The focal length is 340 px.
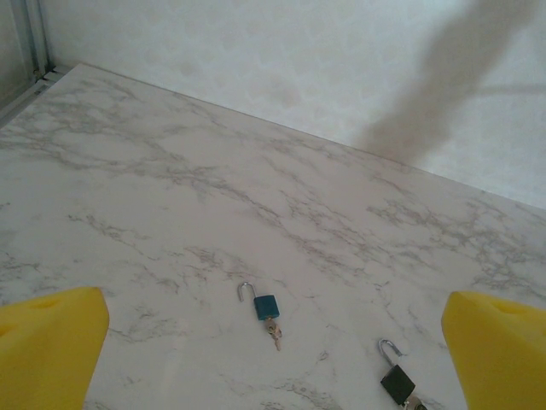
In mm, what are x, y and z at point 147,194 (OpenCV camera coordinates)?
(-167, -12, 447)

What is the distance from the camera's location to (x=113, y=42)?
1.874 ft

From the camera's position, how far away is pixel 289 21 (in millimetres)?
522

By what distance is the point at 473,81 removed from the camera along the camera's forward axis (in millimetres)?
563

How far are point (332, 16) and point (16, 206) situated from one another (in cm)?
50.1

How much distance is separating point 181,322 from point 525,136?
2.266 feet

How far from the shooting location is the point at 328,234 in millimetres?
497

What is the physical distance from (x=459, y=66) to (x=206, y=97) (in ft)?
1.448

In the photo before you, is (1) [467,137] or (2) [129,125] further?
(1) [467,137]

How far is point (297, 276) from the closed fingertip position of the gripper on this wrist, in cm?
34.3

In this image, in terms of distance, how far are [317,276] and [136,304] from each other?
0.223 meters

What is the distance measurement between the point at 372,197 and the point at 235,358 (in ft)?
1.210

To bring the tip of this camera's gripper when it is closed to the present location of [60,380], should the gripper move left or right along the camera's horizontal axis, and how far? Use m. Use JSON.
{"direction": "left", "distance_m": 0.050}

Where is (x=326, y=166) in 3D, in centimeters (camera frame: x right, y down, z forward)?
(9.9, -6.7, 60.9)

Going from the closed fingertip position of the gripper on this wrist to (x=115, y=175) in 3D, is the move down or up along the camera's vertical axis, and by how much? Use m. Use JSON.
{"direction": "up", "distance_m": 0.068}

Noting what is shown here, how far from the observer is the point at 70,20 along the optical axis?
552 millimetres

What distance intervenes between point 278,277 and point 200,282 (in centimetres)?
9.8

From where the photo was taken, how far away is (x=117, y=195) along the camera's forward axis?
1.418 ft

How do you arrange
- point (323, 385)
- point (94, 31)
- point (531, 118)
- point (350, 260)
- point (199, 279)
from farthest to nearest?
1. point (531, 118)
2. point (94, 31)
3. point (350, 260)
4. point (199, 279)
5. point (323, 385)

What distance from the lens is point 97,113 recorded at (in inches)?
20.71

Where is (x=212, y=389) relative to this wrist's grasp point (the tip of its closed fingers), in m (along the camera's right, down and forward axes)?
(-0.058, 0.146, 0.220)

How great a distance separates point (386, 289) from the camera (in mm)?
461

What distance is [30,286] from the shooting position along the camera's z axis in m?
0.328

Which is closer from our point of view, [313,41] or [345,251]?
[345,251]

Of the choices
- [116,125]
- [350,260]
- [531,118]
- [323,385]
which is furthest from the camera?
[531,118]

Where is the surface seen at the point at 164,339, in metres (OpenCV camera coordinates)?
(-0.108, 0.136, 0.332)

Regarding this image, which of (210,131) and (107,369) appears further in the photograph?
(210,131)
